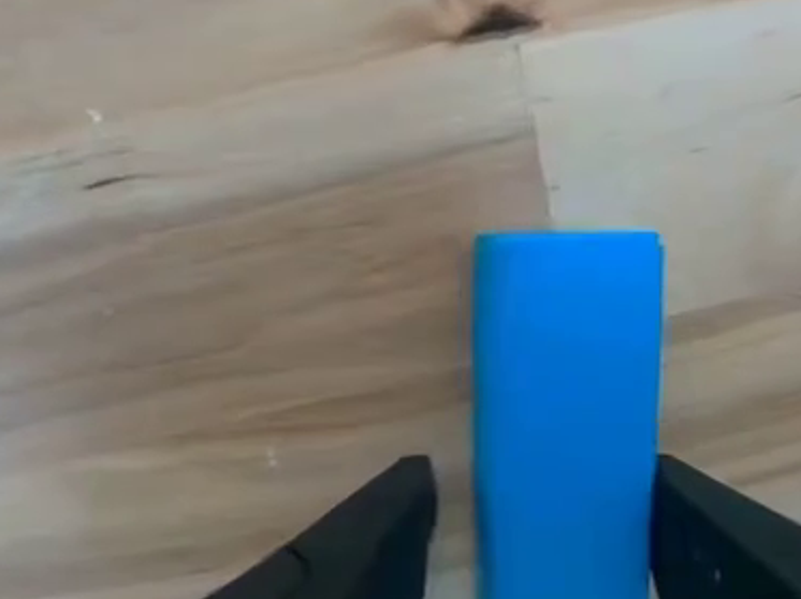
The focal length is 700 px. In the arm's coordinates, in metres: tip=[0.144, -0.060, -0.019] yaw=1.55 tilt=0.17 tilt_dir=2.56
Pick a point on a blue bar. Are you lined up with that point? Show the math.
Blue bar: at (565, 481)
Spot straight below the gripper: (540, 483)
Error right in the picture ≈ 0.001 m
Error up in the picture ≈ 0.006 m
Picture right, in the arm's axes = (cos(yaw), sin(yaw)) = (cos(1.55), sin(1.55)) = (0.021, 1.000)
Picture up, in the arm's axes = (-sin(yaw), cos(yaw)) = (-1.000, 0.021)
Move = error right × picture right + error up × picture up = 0.001 × (0.021, 1.000) + 0.006 × (-1.000, 0.021) = (-0.006, 0.001) m
New position = tip + move = (0.144, -0.060) + (-0.006, 0.001) = (0.138, -0.059) m
Length of the move = √((-0.006)² + 0.001²) = 0.006 m
Lined up (within 0.02 m)? 0.006 < 0.02, so yes
